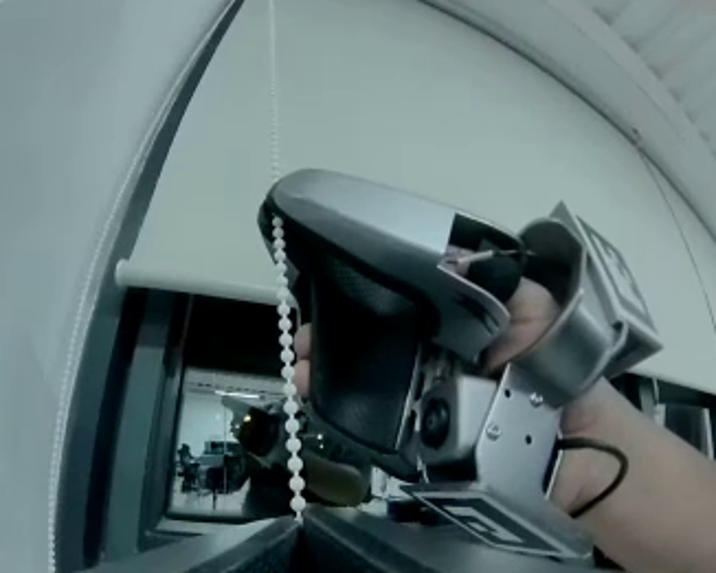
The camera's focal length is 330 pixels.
In terms of distance to the camera, which is greater: the blind @ x=471, y=152 or pixel x=403, y=198? -> the blind @ x=471, y=152
farther from camera: pixel x=154, y=319 or pixel x=104, y=334? -> Pixel x=154, y=319 is further away.
If you measured straight from the blind @ x=471, y=152 to pixel x=512, y=279 with a ruler, what would you get (millimeters)? -> 455 millimeters or so.
What distance is pixel x=585, y=376 from the camera at (millimeters)? -> 100 millimeters.
